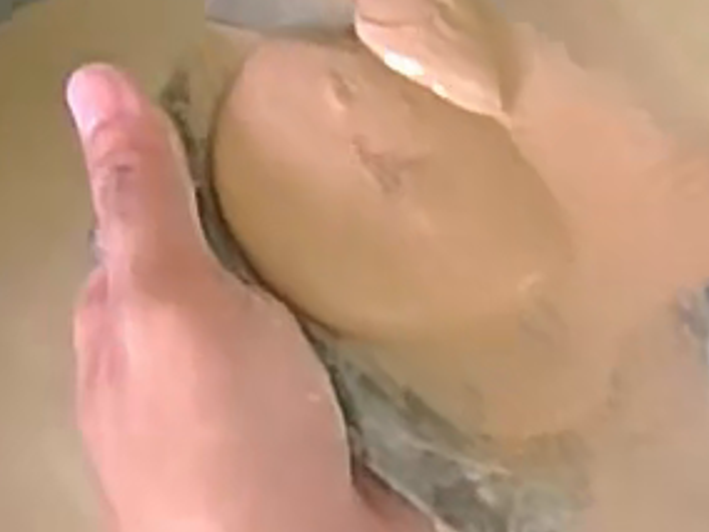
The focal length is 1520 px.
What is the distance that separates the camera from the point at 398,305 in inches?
12.21

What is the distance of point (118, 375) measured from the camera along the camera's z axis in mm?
295

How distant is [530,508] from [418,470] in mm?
23

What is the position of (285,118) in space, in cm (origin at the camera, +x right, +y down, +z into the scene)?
(-1.5, -3.1, 32.2)

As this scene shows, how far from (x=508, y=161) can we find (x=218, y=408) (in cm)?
7.9

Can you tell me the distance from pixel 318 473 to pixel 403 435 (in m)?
0.024

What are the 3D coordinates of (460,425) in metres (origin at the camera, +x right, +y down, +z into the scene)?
(0.021, 0.032, 0.307)

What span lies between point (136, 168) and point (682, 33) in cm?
49.1

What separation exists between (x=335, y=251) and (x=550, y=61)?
60 millimetres

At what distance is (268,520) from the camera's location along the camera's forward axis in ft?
0.926

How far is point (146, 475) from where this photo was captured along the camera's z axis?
11.38 inches

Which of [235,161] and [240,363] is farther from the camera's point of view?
[235,161]

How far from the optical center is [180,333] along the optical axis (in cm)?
29.1

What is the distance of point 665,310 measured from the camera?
0.992 feet

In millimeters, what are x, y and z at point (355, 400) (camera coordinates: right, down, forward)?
(0, 27, 311)

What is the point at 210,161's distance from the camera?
1.082 feet

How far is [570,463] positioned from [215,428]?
0.070 meters

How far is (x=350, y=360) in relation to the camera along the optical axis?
1.024 ft

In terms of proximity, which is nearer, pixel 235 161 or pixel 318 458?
pixel 318 458

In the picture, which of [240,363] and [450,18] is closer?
[240,363]

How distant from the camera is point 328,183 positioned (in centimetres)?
31.6
